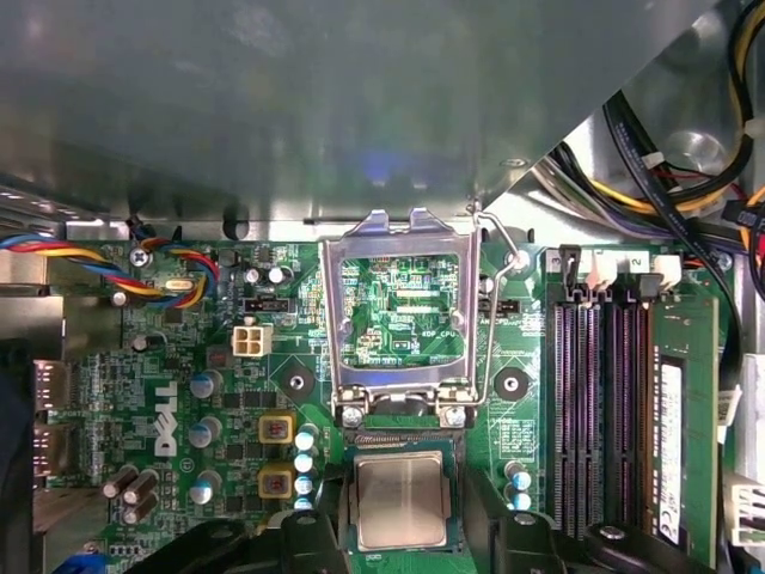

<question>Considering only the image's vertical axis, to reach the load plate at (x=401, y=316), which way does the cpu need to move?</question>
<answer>up</answer>
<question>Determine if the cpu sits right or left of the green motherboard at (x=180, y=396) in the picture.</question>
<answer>right</answer>
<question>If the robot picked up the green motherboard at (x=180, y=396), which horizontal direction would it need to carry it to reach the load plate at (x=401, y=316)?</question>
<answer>right</answer>
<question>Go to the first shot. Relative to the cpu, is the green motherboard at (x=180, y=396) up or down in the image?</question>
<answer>up</answer>
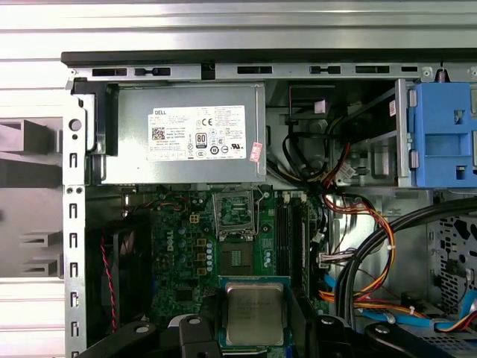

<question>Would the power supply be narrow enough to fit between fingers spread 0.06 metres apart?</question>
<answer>nope</answer>
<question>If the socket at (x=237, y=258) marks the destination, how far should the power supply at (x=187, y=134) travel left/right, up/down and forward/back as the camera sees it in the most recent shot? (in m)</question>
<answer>right by 0.039 metres, then down by 0.134 metres, then forward by 0.139 metres</answer>
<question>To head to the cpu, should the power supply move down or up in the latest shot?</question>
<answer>down</answer>
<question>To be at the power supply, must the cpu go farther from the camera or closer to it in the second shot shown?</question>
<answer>farther</answer>
